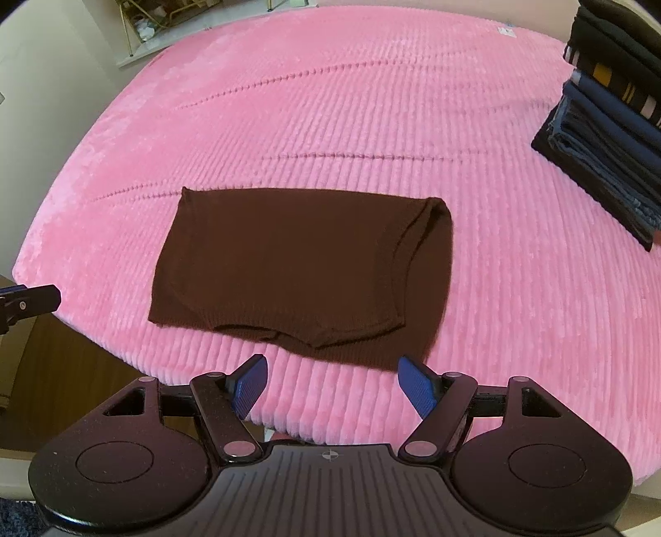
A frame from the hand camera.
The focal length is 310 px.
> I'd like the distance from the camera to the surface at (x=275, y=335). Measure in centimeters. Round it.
approx. 41 centimeters
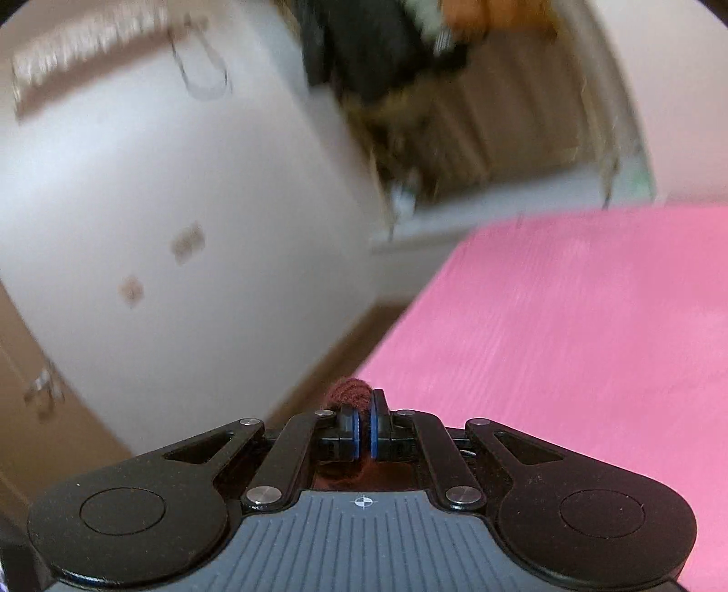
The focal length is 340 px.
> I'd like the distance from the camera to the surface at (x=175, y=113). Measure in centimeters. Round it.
approx. 146 centimeters
